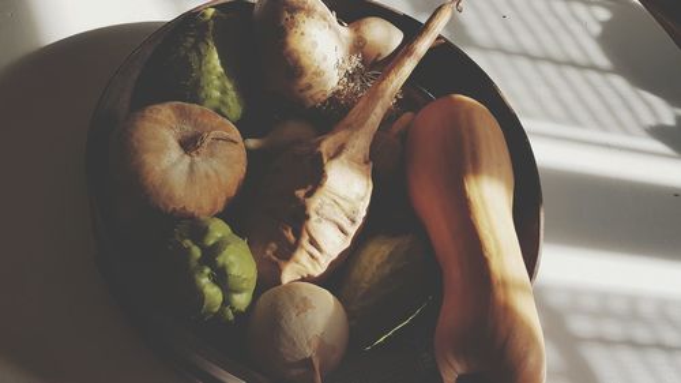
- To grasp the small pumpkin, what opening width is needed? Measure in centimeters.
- 11.4 centimetres
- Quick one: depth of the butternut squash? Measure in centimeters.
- 93.1 centimetres
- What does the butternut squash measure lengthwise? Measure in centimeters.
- 25.7 centimetres
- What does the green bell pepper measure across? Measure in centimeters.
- 6.5 centimetres
